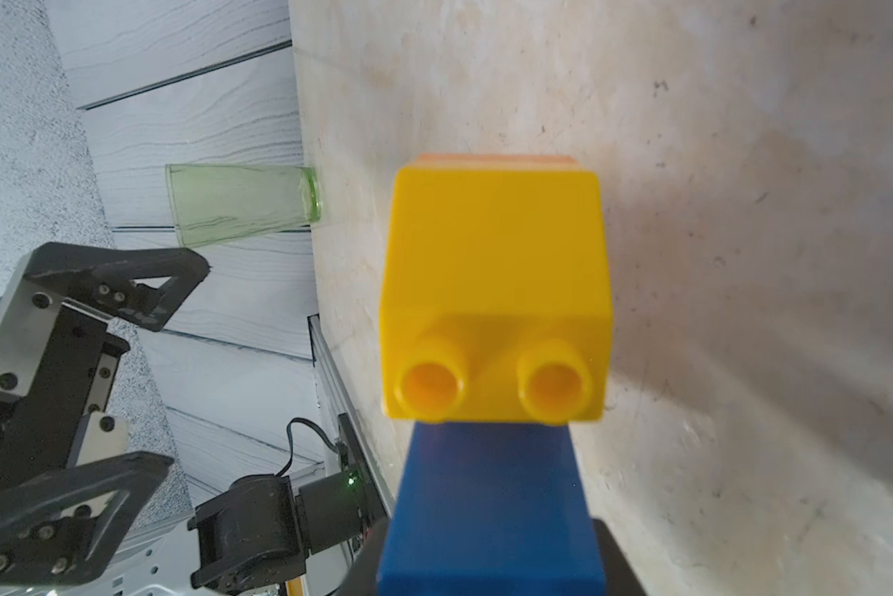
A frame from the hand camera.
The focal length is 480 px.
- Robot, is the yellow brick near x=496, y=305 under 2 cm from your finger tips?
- No.
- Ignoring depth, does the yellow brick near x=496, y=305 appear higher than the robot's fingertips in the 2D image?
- Yes.
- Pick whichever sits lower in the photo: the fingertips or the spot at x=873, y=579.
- The spot at x=873, y=579.
